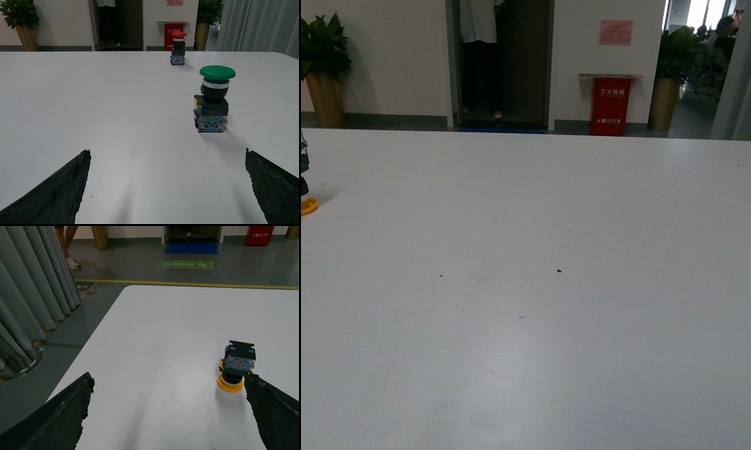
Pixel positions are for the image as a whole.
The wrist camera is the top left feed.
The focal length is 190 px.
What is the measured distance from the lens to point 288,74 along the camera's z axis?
0.436 metres

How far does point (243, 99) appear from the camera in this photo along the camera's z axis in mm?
322

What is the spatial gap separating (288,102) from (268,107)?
0.161ft

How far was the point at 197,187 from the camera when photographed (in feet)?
0.565

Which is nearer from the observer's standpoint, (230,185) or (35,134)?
(230,185)

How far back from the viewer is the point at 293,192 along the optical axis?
0.069 m

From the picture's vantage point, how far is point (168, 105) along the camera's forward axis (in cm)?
30.3

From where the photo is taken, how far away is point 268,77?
42.0cm

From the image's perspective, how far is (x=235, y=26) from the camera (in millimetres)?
1494

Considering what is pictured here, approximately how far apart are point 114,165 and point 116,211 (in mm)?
52

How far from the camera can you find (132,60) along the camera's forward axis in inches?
20.31

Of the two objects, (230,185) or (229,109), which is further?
(229,109)

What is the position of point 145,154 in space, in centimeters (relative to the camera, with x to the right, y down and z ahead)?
(-0.5, 4.5, 20.8)

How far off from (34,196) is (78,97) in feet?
0.928

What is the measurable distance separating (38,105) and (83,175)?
0.865 ft

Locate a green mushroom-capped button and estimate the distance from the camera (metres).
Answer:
[214, 100], 0.220 metres

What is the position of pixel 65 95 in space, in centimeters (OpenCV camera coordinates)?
(-15.2, -3.4, 33.5)

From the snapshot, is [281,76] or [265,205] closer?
[265,205]
